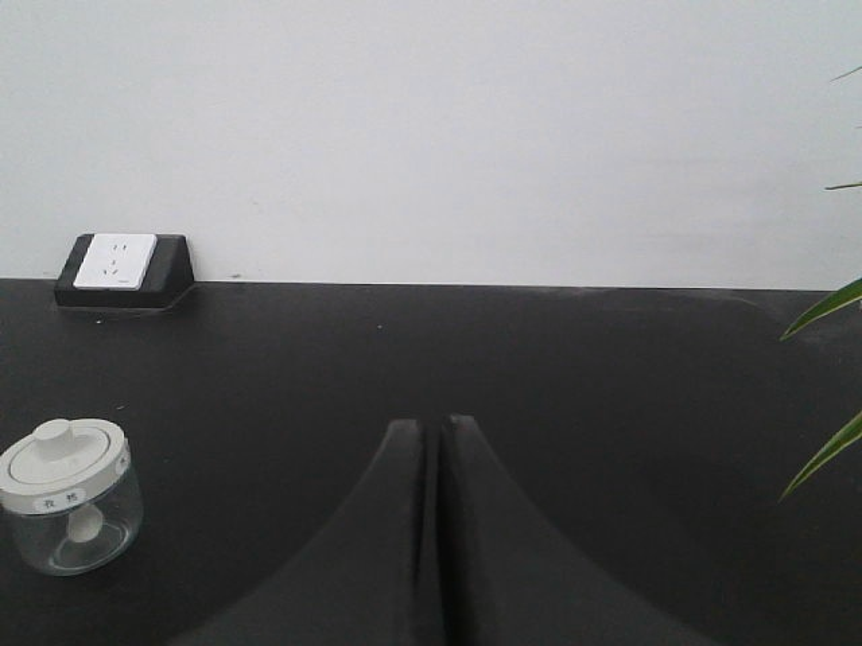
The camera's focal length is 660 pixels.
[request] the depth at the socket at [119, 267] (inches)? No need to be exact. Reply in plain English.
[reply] The distance from the camera to the socket at [119, 267] is 34 inches.
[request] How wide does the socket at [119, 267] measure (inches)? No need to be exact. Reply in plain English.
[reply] To fit around the socket at [119, 267], the fingers should spread 3 inches.
